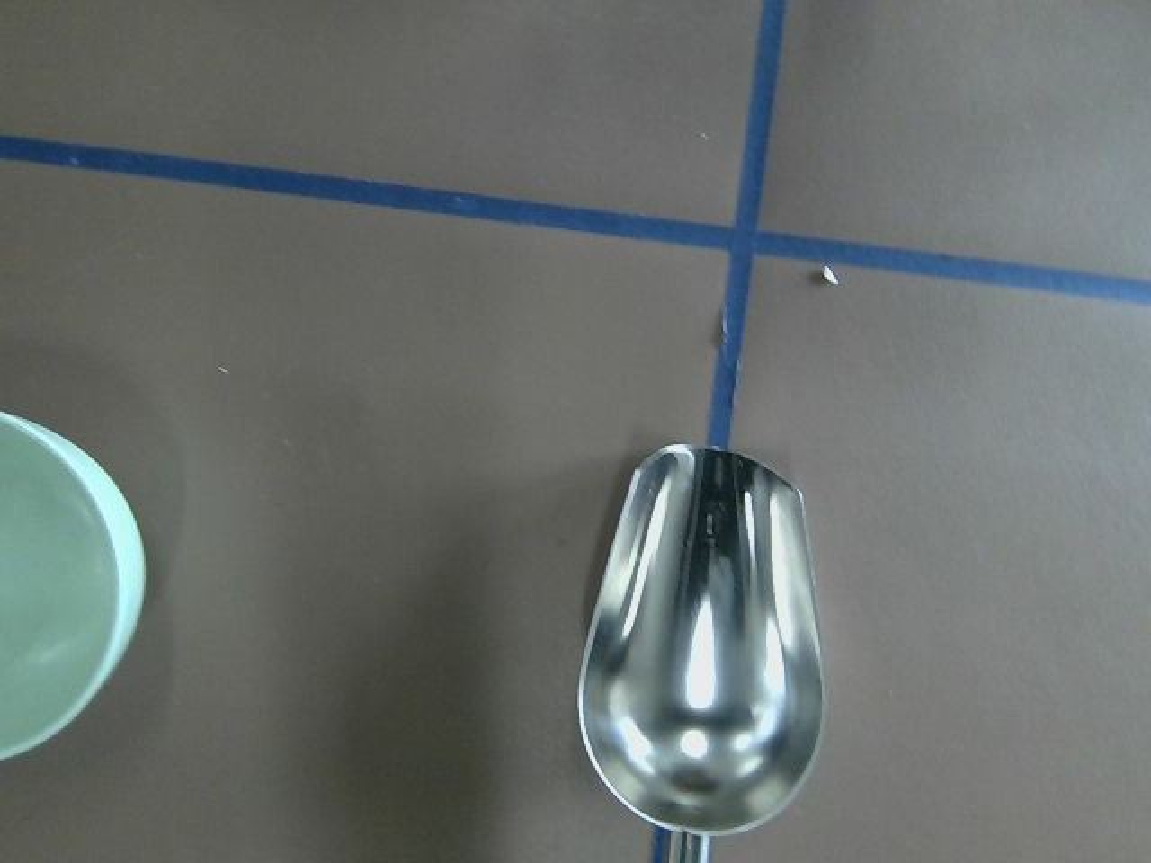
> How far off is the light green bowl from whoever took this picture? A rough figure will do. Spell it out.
Three hundred sixty millimetres
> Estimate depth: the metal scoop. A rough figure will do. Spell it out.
Three hundred thirty-seven millimetres
